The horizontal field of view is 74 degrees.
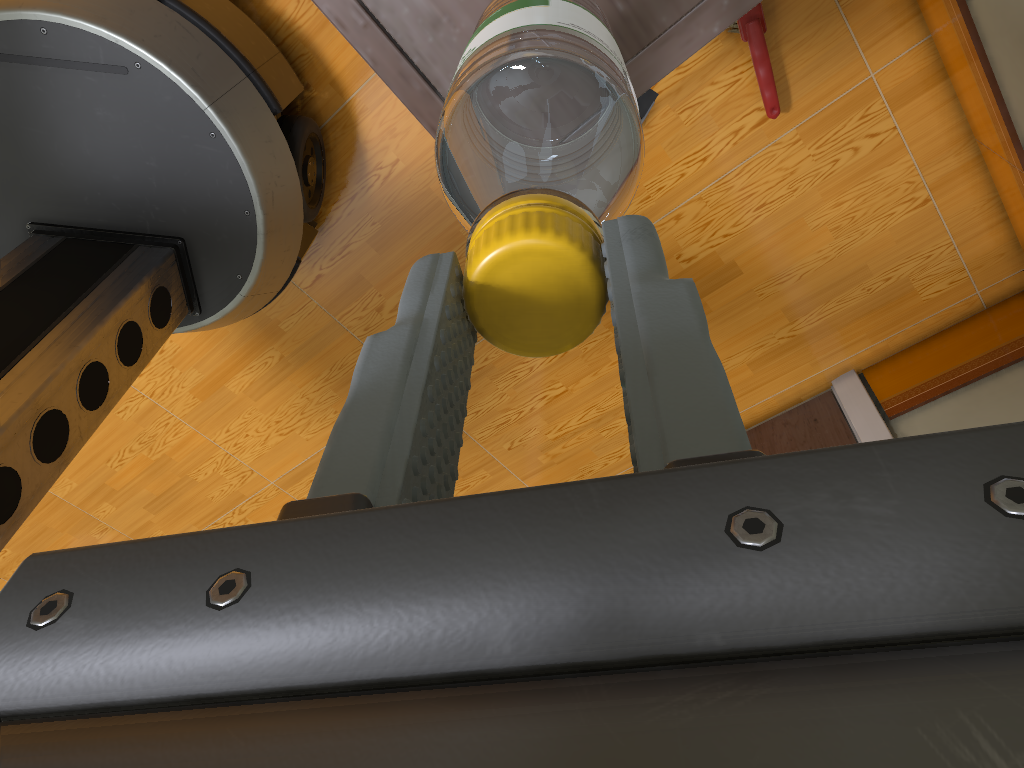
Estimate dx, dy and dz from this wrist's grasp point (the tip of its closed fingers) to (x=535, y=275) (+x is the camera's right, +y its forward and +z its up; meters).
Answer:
(-0.001, -0.014, -0.002)

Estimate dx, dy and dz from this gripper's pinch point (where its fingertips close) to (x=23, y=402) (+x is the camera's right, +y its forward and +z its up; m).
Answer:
(-0.527, 0.571, -0.044)

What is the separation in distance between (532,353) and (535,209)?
0.03 m

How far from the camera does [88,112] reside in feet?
2.94

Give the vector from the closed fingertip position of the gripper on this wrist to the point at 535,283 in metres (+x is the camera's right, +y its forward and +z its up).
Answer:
(-0.001, -0.013, -0.004)

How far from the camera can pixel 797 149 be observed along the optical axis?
3.703 feet

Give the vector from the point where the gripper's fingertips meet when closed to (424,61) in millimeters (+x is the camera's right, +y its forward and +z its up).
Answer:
(-50, 194, 140)

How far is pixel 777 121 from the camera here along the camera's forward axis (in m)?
1.10

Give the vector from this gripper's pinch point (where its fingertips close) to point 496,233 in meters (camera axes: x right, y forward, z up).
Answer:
(-0.009, -0.014, 0.006)

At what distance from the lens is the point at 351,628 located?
0.06m

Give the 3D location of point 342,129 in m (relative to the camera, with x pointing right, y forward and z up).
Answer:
(-0.288, 1.146, 0.432)

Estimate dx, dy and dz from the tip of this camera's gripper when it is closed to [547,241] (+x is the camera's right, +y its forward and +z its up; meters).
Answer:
(0.001, -0.019, 0.004)

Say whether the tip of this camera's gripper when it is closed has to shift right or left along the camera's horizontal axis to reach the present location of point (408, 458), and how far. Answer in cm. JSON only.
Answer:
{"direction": "left", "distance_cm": 2.0}

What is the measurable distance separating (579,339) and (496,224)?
0.03 meters

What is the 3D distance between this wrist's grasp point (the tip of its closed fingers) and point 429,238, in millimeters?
1153

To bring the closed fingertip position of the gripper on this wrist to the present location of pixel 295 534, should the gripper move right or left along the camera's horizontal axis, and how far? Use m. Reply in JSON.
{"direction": "left", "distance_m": 0.028}

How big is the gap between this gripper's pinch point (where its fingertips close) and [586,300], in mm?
16

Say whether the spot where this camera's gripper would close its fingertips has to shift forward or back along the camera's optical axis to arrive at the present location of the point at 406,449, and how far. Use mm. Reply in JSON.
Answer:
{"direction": "back", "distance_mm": 52}

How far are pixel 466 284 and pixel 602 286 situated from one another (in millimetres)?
28

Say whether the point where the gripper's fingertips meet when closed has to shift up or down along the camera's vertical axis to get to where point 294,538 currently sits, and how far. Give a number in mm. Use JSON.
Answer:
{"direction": "down", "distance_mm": 40}
